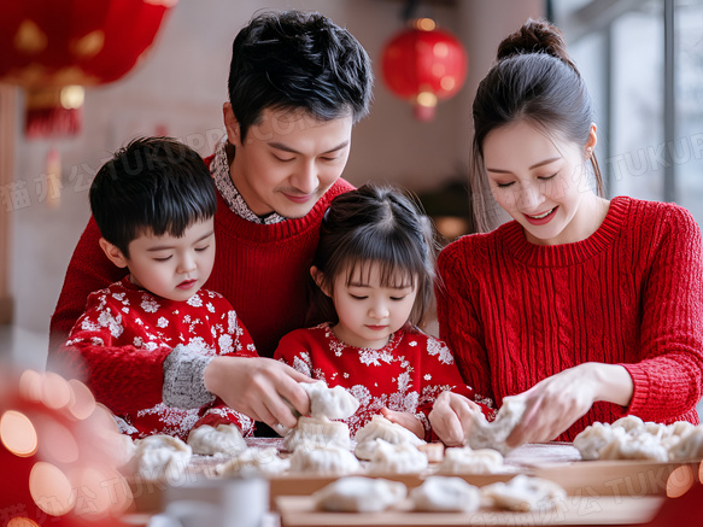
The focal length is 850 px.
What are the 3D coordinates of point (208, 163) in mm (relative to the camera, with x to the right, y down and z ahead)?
(-272, -190, 1629)

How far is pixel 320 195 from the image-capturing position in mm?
1469

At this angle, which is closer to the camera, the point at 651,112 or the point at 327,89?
the point at 327,89

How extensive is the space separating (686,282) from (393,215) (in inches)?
20.1

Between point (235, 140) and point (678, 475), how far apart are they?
90 centimetres

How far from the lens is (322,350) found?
4.87ft

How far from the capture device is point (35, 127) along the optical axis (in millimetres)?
1665

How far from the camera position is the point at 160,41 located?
15.2ft

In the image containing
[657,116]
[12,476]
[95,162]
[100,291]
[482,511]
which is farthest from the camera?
[95,162]

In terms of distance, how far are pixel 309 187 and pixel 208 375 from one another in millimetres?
372

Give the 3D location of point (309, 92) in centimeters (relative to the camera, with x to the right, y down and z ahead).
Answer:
(-7, -27, 135)

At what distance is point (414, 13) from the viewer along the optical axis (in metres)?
4.97

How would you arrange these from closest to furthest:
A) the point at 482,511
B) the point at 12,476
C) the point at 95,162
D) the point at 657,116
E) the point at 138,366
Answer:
the point at 12,476 < the point at 482,511 < the point at 138,366 < the point at 657,116 < the point at 95,162

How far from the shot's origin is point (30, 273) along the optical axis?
4.46 metres

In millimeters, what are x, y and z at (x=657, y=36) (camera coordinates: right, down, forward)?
(1144, -847, 3145)

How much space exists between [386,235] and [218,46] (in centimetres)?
355

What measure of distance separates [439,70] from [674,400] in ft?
7.81

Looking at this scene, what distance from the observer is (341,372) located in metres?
1.48

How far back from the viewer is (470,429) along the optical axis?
1105 millimetres

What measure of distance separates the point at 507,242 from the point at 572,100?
277mm

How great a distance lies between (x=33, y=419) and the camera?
65 cm

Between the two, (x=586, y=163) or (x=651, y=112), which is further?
(x=651, y=112)
